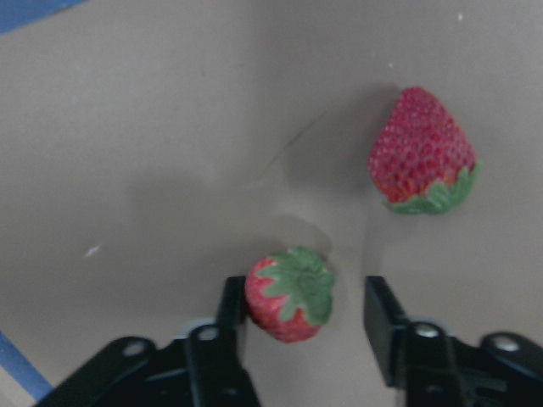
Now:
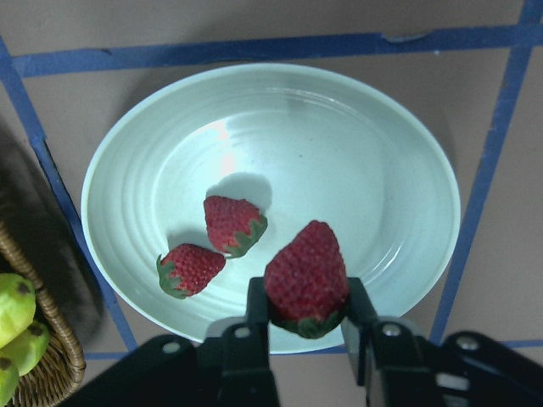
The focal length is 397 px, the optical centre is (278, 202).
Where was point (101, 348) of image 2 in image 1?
out of view
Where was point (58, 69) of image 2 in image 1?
out of view
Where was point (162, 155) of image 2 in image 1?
out of view
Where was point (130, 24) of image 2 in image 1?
out of view
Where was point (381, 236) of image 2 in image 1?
out of view
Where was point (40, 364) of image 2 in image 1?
out of view
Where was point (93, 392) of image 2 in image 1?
on the gripper
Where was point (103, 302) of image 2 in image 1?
out of view
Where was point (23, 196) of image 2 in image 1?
out of view
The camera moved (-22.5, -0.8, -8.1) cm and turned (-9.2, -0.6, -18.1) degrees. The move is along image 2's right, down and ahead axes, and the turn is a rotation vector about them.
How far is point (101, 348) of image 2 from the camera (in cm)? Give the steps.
Match in image 1: out of view, so can't triangulate
Depth ≈ 31.4 cm
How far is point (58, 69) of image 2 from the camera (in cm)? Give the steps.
Match in image 1: out of view, so can't triangulate
Depth ≈ 18.2 cm
